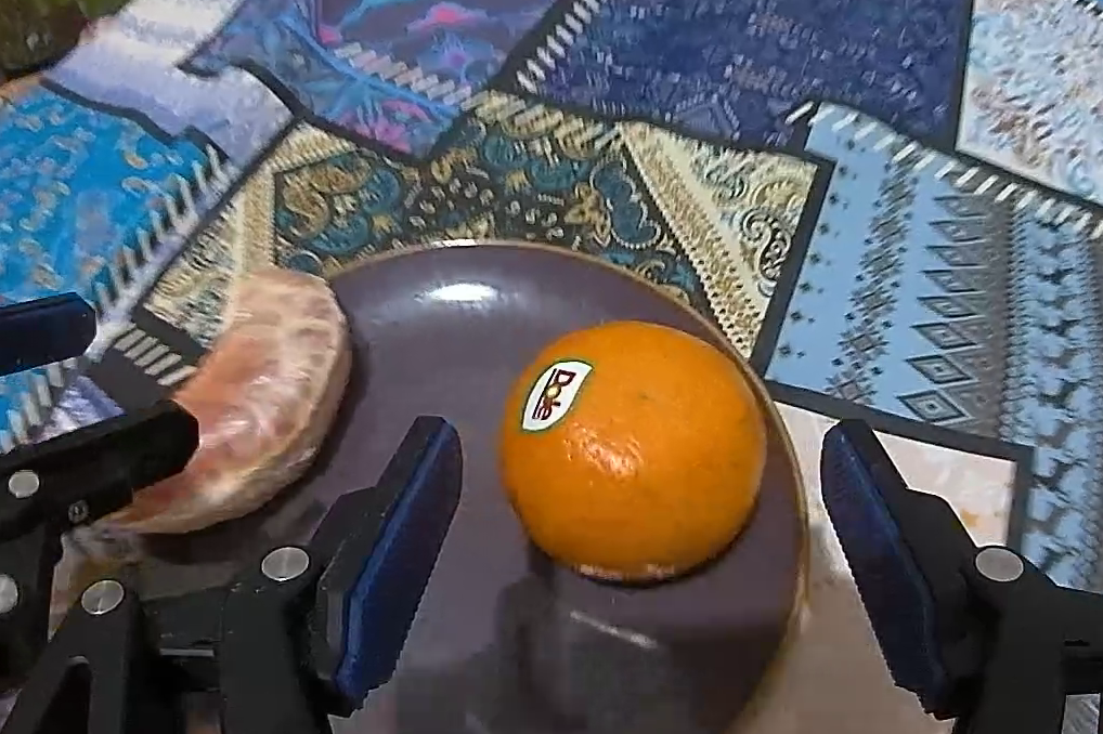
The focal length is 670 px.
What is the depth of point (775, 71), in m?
0.298
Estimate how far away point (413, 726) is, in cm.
13.8
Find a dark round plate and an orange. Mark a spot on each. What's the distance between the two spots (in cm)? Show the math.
Dark round plate: at (545, 706), depth ≈ 14.6 cm
Orange: at (635, 428), depth ≈ 14.6 cm
Offset in the image plane ≈ 8.1 cm
Depth offset = 14.6 − 14.6 = 0.0 cm
Straight-line distance = √(offset in the image plane² + depth offset²) = √(8.1² + 0.0²) = 8.1 cm
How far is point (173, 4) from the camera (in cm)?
34.4
